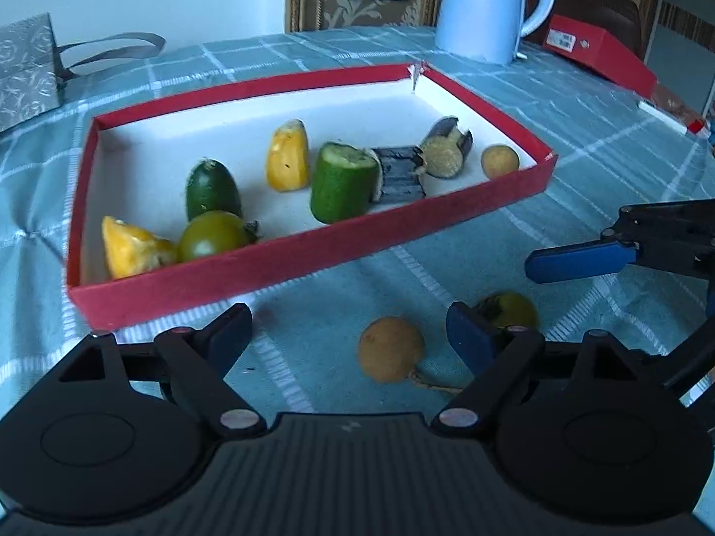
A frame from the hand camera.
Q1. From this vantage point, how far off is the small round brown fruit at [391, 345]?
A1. Its depth is about 14.0 centimeters.

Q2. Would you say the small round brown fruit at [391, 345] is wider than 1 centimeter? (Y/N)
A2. Y

